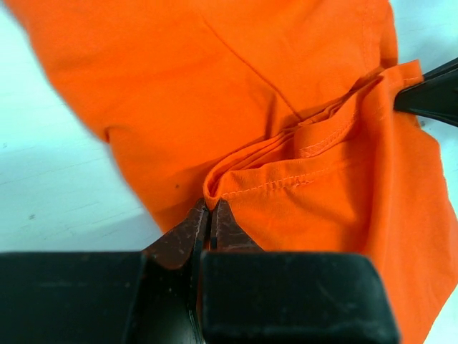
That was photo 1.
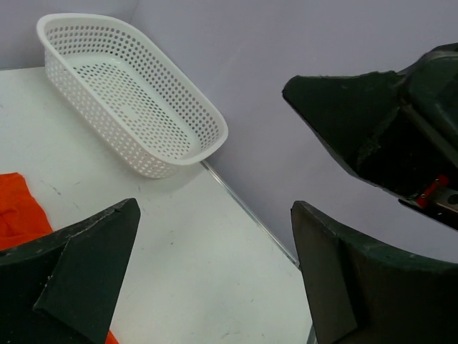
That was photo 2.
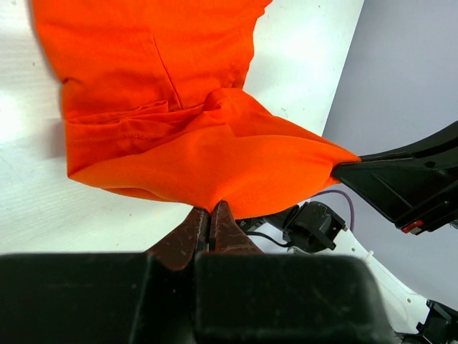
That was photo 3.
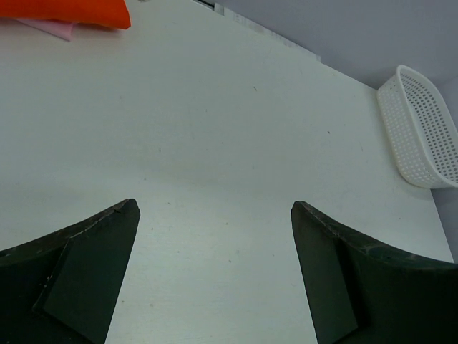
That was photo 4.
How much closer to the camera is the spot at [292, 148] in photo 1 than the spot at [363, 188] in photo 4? 18.5 in
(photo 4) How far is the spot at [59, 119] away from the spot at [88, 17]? 6.1 in
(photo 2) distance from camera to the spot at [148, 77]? 25.0 in
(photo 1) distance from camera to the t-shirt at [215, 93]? 6.0 in
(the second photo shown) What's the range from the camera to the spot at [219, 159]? 26.2 in
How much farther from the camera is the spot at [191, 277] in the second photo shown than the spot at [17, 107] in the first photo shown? 12.7 in
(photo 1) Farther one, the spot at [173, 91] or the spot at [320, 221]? the spot at [320, 221]
